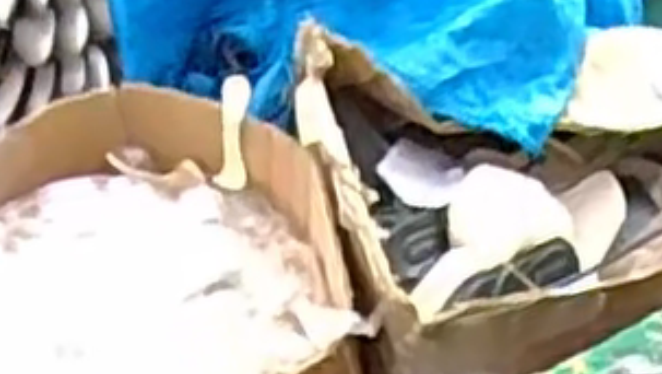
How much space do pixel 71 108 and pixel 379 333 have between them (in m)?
0.449

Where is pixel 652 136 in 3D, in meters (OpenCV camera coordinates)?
(0.365, -0.057, 1.546)

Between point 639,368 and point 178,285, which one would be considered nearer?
point 639,368

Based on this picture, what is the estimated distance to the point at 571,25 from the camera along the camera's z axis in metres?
1.489

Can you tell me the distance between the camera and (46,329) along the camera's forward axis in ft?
4.194

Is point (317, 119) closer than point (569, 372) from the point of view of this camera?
No

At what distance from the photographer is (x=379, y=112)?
4.823 ft

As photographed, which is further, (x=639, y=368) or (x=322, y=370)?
(x=322, y=370)

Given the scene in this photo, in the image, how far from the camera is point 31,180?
1.431 metres

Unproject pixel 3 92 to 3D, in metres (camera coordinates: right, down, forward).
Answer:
(-0.394, -0.113, 1.662)

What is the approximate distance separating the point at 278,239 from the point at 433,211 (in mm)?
164

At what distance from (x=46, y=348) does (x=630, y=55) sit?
29.60 inches

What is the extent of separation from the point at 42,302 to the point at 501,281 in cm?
43.6

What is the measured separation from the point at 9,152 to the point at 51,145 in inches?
1.71

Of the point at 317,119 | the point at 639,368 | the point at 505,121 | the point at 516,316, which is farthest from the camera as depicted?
the point at 505,121

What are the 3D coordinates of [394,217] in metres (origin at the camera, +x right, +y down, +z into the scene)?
(0.063, 0.030, 1.363)

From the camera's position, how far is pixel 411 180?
1414 millimetres

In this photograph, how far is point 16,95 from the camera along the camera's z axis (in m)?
1.670

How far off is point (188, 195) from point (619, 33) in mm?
559

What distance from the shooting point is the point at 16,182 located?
1.420 metres

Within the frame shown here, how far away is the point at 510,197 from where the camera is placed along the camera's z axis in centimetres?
140.9

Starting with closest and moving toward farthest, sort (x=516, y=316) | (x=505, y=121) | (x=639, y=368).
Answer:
1. (x=639, y=368)
2. (x=516, y=316)
3. (x=505, y=121)

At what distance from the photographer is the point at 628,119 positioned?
5.035 feet
